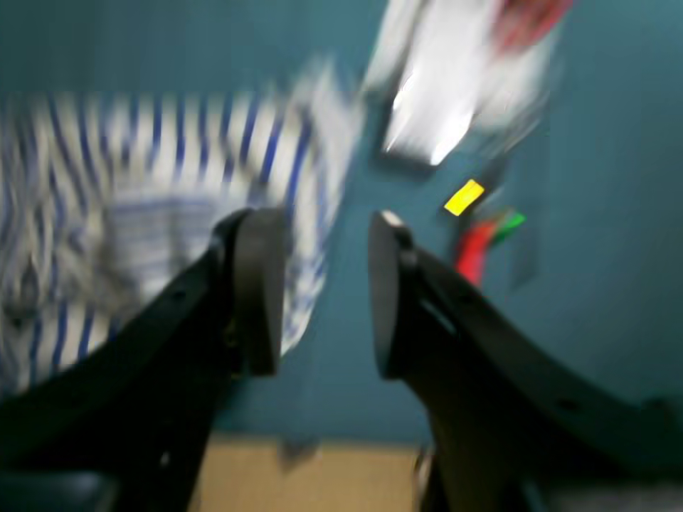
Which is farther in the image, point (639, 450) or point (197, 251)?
point (197, 251)

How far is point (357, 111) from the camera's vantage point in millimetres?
279

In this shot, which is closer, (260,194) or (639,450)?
(639,450)

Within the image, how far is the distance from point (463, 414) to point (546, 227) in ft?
0.818

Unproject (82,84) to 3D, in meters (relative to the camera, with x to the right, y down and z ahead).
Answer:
(-0.190, -0.126, 0.276)

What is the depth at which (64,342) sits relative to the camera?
0.871 feet

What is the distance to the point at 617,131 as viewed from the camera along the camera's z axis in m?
0.284

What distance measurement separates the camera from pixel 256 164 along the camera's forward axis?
10.92 inches

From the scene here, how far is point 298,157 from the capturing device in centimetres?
27.8

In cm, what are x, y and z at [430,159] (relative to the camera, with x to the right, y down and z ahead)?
(6.3, -6.9, 28.1)

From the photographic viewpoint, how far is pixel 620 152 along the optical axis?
28.4cm

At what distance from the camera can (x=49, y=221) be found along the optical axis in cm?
26.7

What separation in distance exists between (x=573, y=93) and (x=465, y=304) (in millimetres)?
277

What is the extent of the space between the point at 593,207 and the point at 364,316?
17.9cm

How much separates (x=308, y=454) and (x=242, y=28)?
30.9 cm

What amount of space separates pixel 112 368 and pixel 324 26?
286 mm

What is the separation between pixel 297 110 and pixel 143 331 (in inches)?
9.46

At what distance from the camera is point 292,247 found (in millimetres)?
276

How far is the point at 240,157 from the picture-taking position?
277 millimetres

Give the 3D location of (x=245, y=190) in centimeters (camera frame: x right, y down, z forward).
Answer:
(-6.9, -4.7, 27.7)
